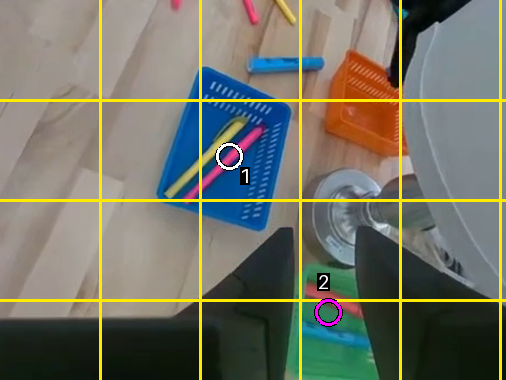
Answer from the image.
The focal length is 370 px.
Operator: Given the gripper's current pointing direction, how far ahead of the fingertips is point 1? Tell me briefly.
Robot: Still 0.311 metres.
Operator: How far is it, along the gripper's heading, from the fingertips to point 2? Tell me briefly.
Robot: 0.270 metres more.
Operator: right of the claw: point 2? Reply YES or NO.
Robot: YES.
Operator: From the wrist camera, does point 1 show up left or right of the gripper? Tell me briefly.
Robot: Should be left.
